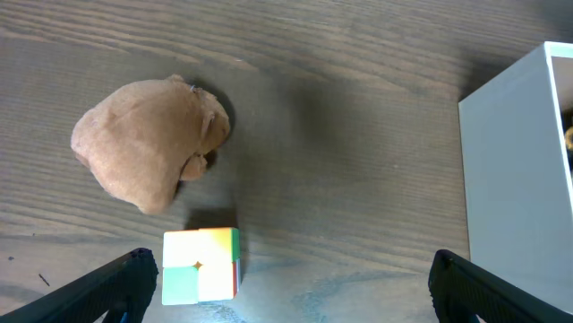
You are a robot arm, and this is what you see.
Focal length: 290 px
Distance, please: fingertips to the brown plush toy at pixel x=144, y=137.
5.8 inches
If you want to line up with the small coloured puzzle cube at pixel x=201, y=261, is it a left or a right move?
Left
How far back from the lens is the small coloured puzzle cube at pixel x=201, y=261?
8.1 inches
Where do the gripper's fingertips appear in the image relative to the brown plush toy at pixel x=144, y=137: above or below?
Below
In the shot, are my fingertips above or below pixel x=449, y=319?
Above
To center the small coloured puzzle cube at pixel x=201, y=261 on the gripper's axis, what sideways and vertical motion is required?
Left: 2.4 inches / down: 3.2 inches
